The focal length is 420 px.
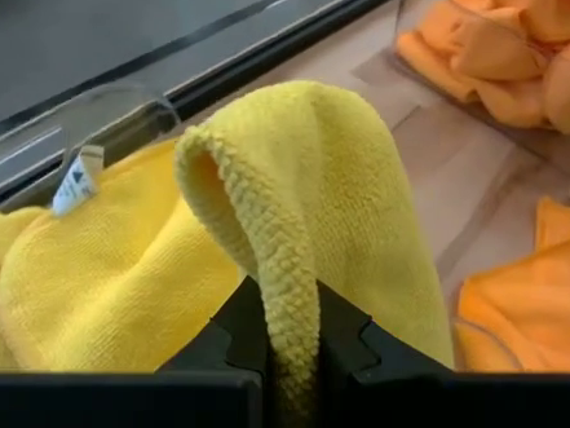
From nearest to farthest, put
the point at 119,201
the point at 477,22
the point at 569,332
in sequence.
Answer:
the point at 119,201 → the point at 569,332 → the point at 477,22

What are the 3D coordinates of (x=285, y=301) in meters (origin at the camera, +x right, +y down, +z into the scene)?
(0.000, 0.016, 0.076)

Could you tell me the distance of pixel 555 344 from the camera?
28.0 cm

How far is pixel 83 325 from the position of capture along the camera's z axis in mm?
152

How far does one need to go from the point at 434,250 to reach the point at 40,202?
0.266 m

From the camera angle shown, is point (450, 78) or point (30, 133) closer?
point (30, 133)

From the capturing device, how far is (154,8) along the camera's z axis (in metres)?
1.901

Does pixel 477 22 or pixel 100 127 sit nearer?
pixel 100 127

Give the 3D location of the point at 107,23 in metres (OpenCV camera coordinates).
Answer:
(-0.796, -0.855, 1.794)

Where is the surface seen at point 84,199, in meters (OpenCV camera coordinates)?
(-0.086, -0.006, 0.171)

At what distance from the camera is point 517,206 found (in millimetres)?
354

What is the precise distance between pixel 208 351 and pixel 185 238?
0.101m

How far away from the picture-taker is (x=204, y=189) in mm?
86

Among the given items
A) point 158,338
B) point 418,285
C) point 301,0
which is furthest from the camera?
point 301,0

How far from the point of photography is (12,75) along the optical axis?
154.2cm

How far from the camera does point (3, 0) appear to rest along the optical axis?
180.3 centimetres

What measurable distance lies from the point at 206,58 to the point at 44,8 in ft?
2.724

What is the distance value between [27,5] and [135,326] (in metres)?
2.244

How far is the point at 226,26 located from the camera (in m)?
1.875

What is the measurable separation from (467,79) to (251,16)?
177.4cm

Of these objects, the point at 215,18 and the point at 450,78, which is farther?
the point at 215,18

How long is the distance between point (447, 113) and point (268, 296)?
1.252ft

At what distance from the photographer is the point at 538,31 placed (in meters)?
0.338
